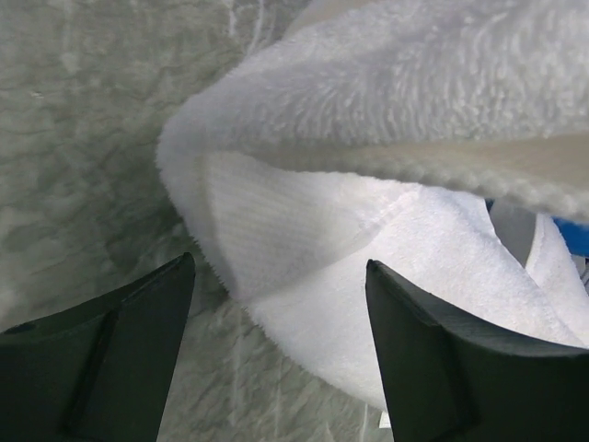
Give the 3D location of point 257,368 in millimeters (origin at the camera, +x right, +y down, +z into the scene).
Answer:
(-20, 80, 198)

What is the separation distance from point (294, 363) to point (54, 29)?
0.197 metres

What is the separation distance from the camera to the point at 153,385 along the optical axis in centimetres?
10.8

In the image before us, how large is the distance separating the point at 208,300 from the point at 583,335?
0.922ft

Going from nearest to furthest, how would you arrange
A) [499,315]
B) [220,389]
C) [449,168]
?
[449,168] < [220,389] < [499,315]

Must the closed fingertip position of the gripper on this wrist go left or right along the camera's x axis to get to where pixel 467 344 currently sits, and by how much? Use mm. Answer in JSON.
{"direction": "right", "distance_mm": 38}

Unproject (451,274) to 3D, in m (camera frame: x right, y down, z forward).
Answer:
(0.100, 0.033, 0.228)

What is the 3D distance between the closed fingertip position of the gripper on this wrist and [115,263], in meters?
0.069

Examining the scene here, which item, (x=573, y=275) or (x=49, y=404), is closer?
(x=49, y=404)

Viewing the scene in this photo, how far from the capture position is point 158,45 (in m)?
0.154

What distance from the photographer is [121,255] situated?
0.152 m

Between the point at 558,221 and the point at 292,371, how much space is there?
0.937 feet

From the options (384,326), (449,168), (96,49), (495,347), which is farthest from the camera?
(96,49)

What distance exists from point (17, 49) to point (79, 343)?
0.379 feet

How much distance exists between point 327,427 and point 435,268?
12.6cm

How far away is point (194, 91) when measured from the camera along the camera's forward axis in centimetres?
16.6

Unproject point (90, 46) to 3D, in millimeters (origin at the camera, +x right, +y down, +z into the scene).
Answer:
(-79, -69, 139)

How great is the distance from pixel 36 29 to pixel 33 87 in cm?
2.1

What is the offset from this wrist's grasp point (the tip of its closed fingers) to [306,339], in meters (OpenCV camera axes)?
(0.013, 0.046, 0.049)

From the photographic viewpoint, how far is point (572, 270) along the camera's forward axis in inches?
11.08

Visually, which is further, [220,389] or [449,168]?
[220,389]

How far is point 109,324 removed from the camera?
83 mm

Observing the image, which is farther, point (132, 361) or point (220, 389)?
point (220, 389)

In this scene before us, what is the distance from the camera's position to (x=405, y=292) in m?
0.105

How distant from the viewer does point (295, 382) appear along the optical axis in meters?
0.216

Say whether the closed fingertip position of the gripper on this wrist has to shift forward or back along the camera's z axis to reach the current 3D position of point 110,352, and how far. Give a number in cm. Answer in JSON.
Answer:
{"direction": "back", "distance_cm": 6.6}

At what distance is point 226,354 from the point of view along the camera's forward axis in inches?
7.32
